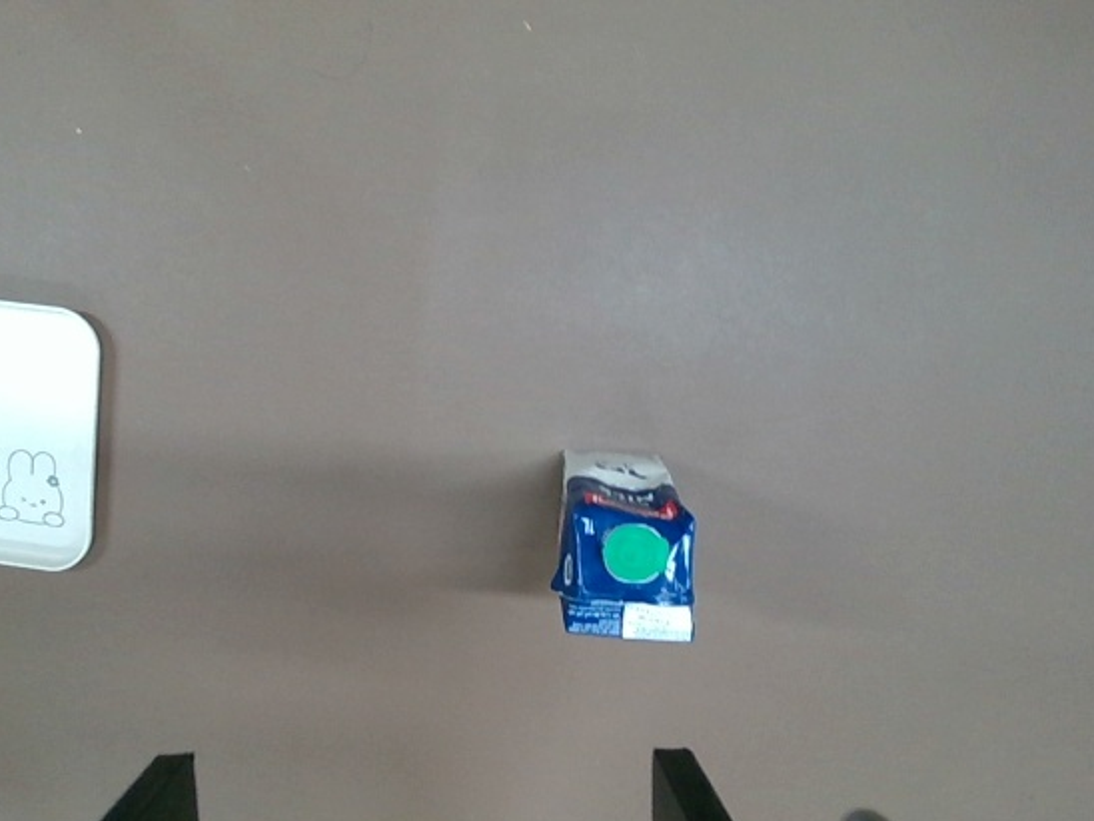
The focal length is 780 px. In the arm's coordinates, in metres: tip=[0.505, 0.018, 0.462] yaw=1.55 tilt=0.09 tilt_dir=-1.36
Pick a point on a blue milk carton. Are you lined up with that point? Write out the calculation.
Blue milk carton: at (623, 574)
Going straight down, the gripper lands at: (509, 477)
Error right in the image: about 0.070 m
Error up in the image: about -0.028 m
Image right, in the arm's axes = (cos(yaw), sin(yaw)) = (cos(1.55), sin(1.55)) = (0.021, 1.000)
Image up, in the arm's axes = (-sin(yaw), cos(yaw)) = (-1.000, 0.021)
Move = error right * image right + error up * image up = 0.070 * (0.021, 1.000) + (-0.028) * (-1.000, 0.021) = (0.029, 0.069) m
Target = tip + move = (0.505, 0.018) + (0.029, 0.069) = (0.534, 0.087) m
Length of the move = sqrt(0.029^2 + 0.069^2) = 0.075 m
Lined up (within 0.02 m)? 0.075 >= 0.02, so no
